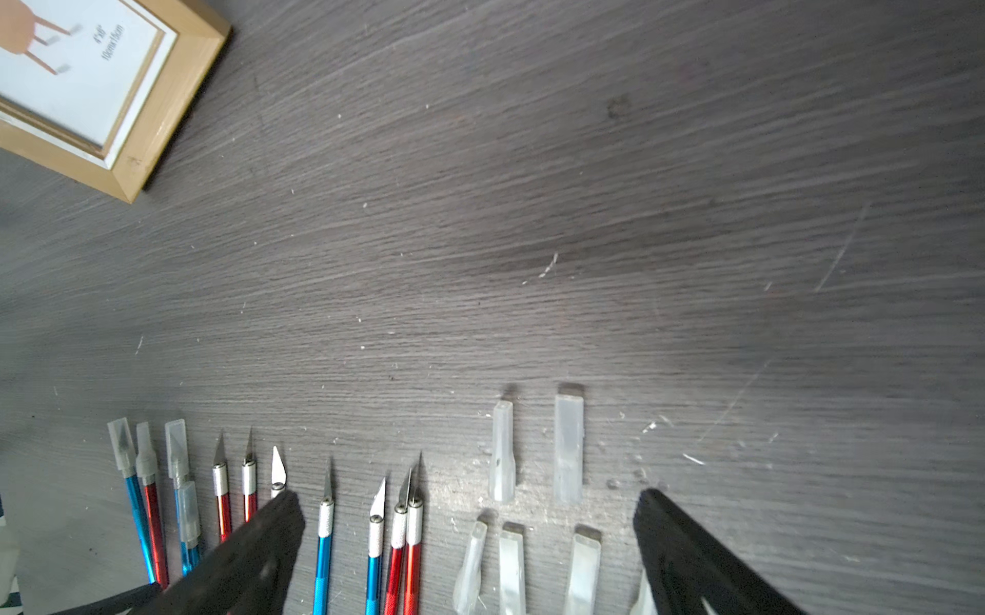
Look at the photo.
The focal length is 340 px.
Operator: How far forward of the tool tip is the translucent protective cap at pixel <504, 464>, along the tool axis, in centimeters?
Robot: Looking down the gripper's axis, the fingertips are behind the translucent protective cap at pixel <504, 464> by 4.8 cm.
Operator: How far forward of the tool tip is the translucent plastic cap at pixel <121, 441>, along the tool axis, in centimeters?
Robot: Looking down the gripper's axis, the fingertips are behind the translucent plastic cap at pixel <121, 441> by 15.7 cm.
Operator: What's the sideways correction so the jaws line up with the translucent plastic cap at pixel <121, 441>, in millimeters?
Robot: The side-to-side move that centers the gripper on the translucent plastic cap at pixel <121, 441> is 315 mm left.
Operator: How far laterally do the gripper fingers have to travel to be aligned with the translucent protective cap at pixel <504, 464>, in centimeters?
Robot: Centering the tool tip on the translucent protective cap at pixel <504, 464> calls for a sideways translation of 1.1 cm right.
